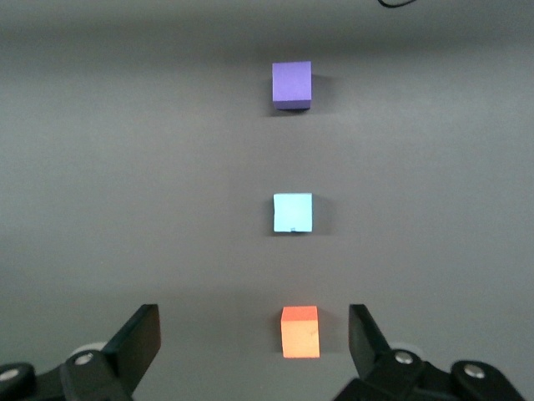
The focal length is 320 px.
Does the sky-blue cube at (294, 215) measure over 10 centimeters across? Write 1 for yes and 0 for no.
0
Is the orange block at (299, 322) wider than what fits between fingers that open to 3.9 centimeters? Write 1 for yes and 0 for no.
1
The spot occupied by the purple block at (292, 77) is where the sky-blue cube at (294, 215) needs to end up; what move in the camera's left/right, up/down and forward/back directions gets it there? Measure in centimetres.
left 0.5 centimeters / up 21.7 centimeters / back 2.8 centimeters
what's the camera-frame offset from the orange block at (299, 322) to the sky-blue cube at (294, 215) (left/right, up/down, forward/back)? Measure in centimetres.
left 0.7 centimeters / up 17.2 centimeters / forward 1.4 centimeters
